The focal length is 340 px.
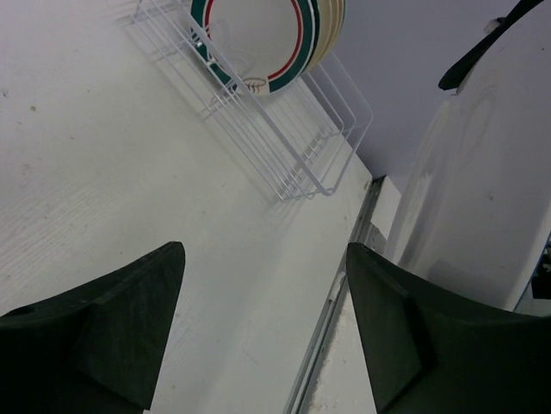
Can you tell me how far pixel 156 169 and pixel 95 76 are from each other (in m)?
0.138

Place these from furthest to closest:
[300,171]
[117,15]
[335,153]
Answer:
[335,153] > [300,171] > [117,15]

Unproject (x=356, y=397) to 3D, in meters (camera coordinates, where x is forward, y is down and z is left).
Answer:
(0.565, 0.314, -0.134)

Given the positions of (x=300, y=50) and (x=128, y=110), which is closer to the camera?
(x=128, y=110)

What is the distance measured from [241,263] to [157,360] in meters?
0.375

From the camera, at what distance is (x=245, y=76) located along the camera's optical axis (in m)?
0.545

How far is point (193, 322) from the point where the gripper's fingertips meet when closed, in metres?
0.307

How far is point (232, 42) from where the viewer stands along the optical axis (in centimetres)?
52.5

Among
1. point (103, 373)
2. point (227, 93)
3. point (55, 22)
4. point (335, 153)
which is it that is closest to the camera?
point (103, 373)

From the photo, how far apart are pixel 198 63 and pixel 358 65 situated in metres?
0.386

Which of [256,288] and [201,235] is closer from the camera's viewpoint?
[201,235]

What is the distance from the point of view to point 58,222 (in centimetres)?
34.6

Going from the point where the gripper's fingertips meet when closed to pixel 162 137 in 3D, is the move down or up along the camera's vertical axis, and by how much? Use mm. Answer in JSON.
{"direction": "up", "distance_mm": 119}

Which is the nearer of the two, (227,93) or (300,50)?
(300,50)

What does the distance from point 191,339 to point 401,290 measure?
370 mm

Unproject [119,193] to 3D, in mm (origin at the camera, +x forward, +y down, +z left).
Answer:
(400, -21, 190)

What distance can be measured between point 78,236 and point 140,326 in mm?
303

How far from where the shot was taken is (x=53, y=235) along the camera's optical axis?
1.116 feet

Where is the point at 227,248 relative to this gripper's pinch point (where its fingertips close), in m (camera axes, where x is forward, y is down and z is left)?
(0.335, 0.037, 0.066)

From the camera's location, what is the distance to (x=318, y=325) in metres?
0.563

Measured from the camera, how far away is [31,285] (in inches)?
12.39

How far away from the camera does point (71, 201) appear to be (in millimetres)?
362

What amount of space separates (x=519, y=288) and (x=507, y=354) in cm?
5.7

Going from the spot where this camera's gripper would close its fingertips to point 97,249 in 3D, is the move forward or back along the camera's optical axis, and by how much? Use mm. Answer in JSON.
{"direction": "forward", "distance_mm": 215}

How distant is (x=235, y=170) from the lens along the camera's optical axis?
0.542 m

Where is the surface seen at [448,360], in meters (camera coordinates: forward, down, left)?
(0.062, 0.028, -0.032)

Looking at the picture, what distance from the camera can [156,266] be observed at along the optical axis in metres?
0.117
